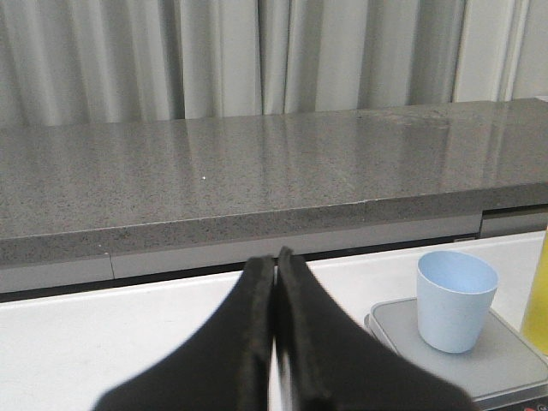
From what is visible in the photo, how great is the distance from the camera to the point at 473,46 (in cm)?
124.6

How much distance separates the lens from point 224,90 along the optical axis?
1153mm

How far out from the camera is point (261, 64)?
3.800 feet

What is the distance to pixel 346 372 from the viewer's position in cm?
6.5

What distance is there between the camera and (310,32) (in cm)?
116.3

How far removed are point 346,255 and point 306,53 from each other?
2.296ft

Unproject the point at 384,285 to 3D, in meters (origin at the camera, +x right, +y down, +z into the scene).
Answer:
(0.155, 0.141, 0.598)

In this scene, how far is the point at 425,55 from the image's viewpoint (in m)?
1.255

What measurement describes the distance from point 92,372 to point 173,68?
835 mm

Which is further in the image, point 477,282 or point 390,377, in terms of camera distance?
point 477,282

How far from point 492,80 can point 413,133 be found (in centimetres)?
50.6

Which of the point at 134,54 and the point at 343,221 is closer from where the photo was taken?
the point at 343,221

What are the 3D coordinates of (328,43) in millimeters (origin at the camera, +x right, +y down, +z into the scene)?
(153, -407, 1198)

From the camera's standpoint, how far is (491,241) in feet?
2.319

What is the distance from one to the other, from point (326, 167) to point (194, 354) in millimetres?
711

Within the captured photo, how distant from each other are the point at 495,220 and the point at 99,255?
63.0cm

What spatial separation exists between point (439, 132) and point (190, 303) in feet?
2.310

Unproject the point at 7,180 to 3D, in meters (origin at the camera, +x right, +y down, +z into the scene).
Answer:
(-0.467, -0.011, 0.740)

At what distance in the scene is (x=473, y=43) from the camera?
124.2cm

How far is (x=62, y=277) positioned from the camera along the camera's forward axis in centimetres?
59.0

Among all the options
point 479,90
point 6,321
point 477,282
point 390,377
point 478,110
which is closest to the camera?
point 390,377

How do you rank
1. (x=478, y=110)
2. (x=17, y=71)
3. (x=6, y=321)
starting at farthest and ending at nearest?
(x=478, y=110) → (x=17, y=71) → (x=6, y=321)
